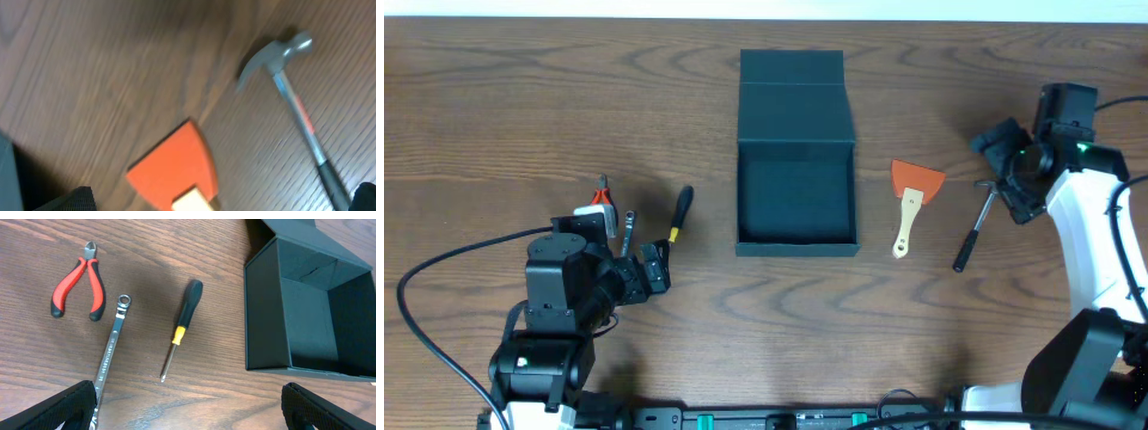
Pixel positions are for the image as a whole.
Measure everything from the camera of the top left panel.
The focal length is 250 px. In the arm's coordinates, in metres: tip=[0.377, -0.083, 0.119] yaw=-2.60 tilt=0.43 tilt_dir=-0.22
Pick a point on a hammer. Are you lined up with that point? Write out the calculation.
Hammer: pixel (301, 121)
Where the gripper would land: (259, 135)
Offset right in the image ~ 0.035 m
Offset up in the image ~ 0.015 m
Image right, in the arm's axes = (cos(yaw), sin(yaw)) = (cos(-2.60), sin(-2.60)) = (-0.857, -0.516)
Image up, in the arm's axes = (-sin(yaw), cos(yaw)) = (0.516, -0.857)
Move = offset right * image right + offset up * image up = 0.035 * (-0.857, -0.516) + 0.015 * (0.516, -0.857) = (-0.022, -0.031) m
New position = tip + move = (0.377, -0.083) + (-0.022, -0.031) = (0.355, -0.114) m
Length of the move = sqrt((-0.022)**2 + (-0.031)**2) = 0.038 m
Lined up (within 0.02 m)? 0.038 >= 0.02, so no
